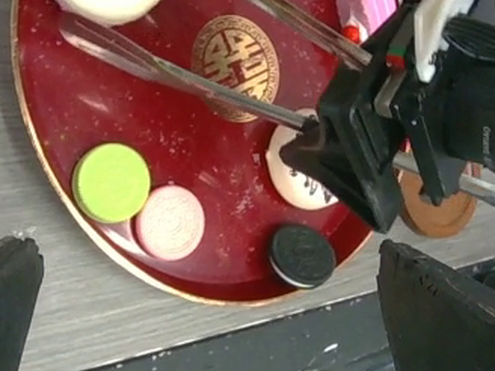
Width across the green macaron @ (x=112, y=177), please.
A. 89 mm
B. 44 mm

B. 44 mm

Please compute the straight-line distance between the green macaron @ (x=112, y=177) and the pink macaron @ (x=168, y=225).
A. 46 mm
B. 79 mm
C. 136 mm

A. 46 mm

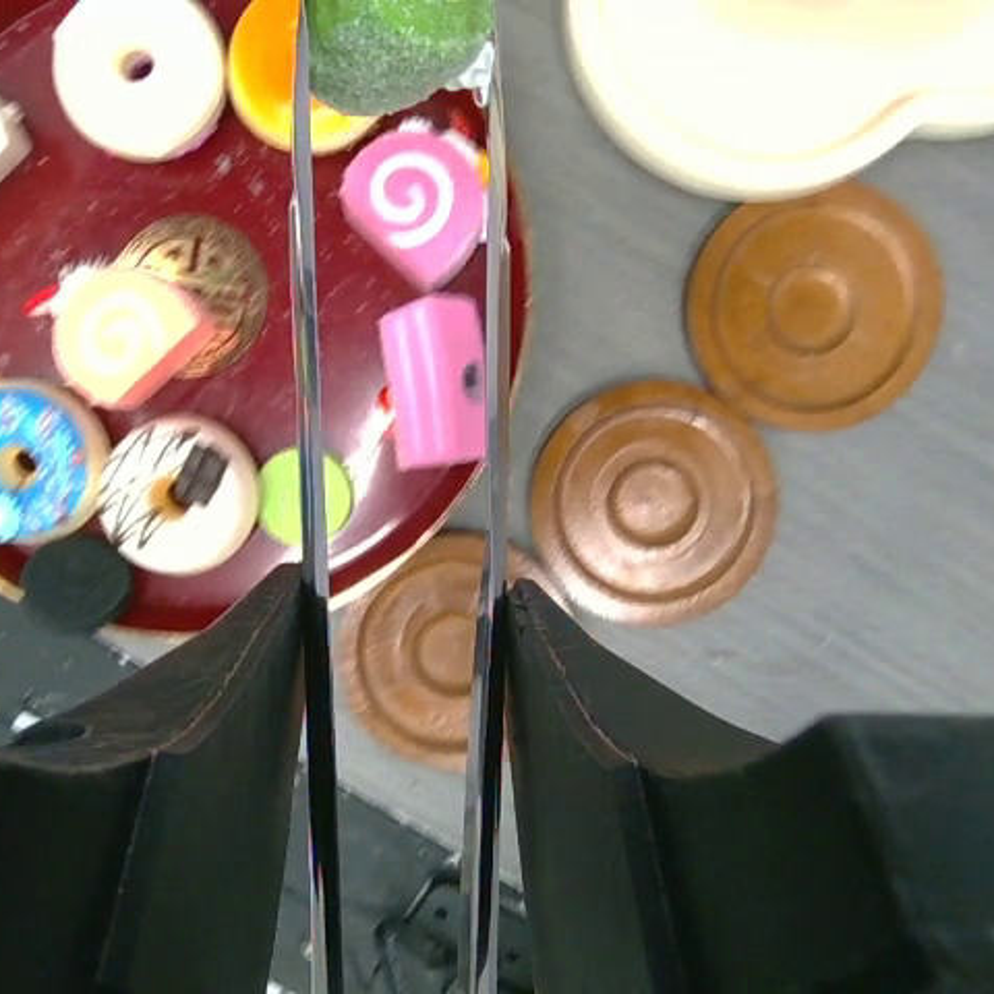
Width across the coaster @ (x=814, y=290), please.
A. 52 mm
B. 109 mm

B. 109 mm

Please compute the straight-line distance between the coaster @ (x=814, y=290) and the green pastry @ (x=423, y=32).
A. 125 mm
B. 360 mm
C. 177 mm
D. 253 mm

D. 253 mm

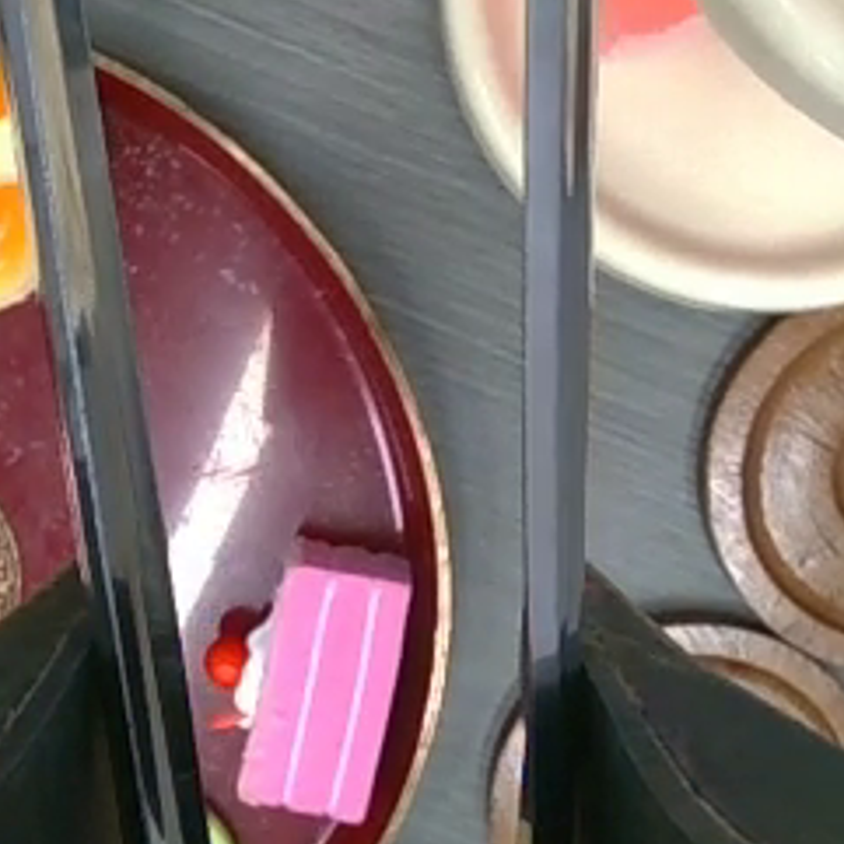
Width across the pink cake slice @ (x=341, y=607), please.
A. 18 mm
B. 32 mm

B. 32 mm

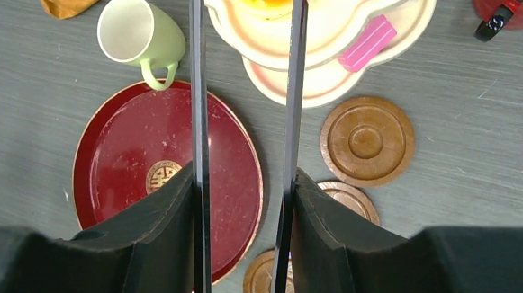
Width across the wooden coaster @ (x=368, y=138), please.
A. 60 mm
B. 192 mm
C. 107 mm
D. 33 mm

C. 107 mm

